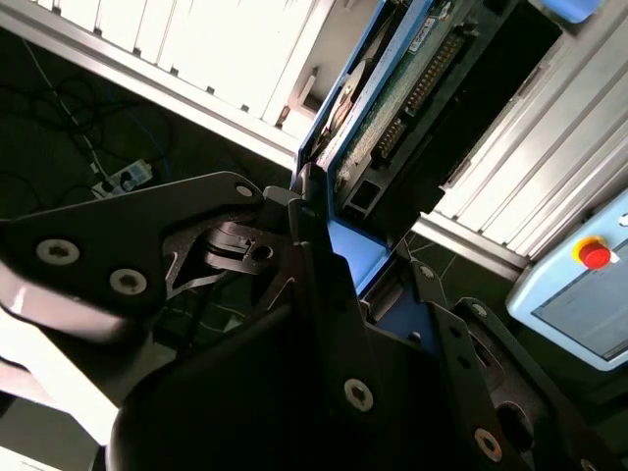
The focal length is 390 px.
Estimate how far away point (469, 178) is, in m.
0.45
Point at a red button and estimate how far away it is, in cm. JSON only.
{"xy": [594, 254], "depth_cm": 43.3}
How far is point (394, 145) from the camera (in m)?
0.12
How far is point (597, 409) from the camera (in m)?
1.94
